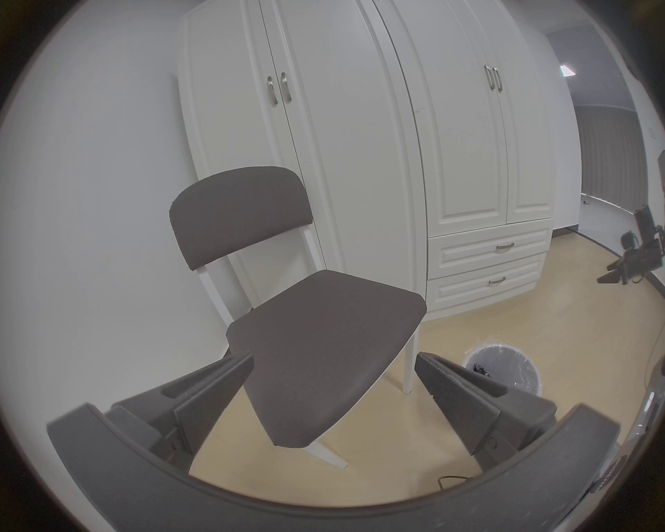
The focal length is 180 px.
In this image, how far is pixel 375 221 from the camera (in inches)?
23.85

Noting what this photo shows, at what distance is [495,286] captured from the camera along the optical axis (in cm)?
70.3

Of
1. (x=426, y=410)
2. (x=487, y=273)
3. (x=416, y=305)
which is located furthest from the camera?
(x=487, y=273)

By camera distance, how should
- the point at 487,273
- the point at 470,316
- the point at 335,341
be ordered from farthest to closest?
the point at 470,316
the point at 487,273
the point at 335,341

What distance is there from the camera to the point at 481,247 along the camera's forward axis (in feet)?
2.011

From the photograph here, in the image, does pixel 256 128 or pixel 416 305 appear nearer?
pixel 416 305

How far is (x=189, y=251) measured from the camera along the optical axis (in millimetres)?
350

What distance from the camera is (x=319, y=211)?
0.598 meters

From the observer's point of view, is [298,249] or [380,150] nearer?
[380,150]

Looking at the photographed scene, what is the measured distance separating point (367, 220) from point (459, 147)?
429mm

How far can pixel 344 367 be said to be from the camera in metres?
0.260

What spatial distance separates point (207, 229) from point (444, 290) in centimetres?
89.2

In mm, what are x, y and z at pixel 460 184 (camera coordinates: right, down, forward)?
(459, -296, 523)

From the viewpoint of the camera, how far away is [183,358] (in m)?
0.544

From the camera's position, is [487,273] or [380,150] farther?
[487,273]

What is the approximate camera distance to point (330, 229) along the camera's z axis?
625 millimetres

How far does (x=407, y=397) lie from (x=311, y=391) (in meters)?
0.507

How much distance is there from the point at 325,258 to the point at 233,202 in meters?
0.377

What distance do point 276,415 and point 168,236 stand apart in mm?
799

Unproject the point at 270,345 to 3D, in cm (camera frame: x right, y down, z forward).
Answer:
(-12.4, 15.9, 33.4)

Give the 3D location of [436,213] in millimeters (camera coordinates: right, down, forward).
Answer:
(378, -193, 578)

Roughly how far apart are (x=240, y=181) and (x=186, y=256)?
231 mm

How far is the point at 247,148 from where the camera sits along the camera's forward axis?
19.87 inches
